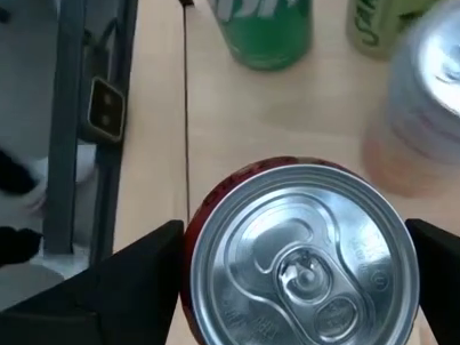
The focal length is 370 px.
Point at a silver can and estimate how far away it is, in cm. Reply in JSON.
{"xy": [301, 304], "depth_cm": 8.6}
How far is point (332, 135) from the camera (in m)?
0.264
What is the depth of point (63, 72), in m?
0.144
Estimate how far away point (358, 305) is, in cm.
8.6
